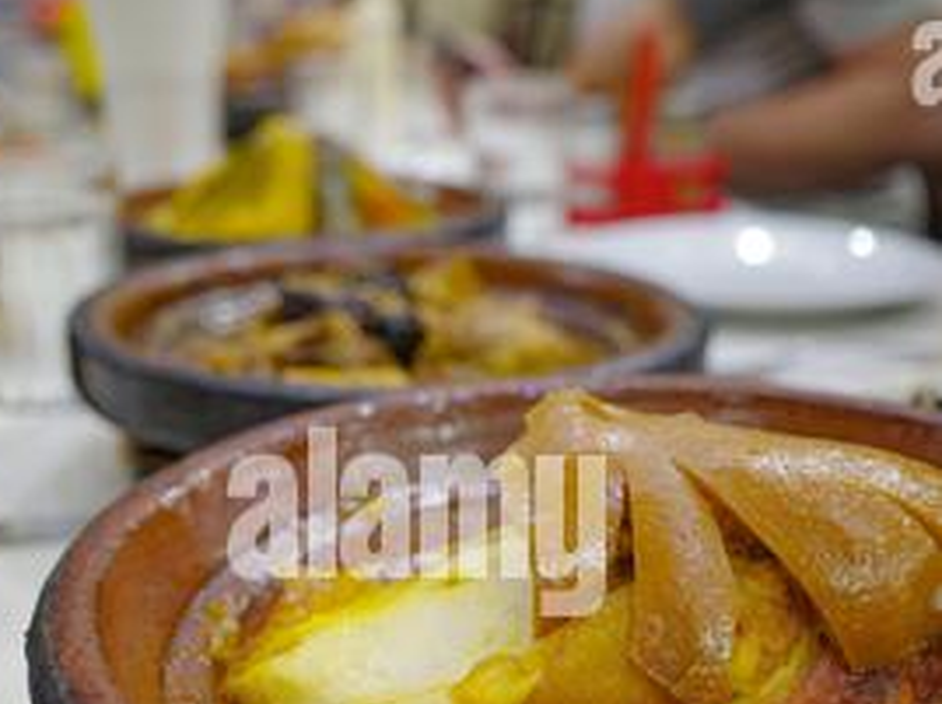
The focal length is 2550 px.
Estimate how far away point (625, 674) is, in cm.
51.2
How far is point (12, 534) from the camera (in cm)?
73.3
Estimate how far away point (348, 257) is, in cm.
82.8
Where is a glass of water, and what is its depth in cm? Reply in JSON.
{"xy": [29, 264], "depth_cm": 92.0}
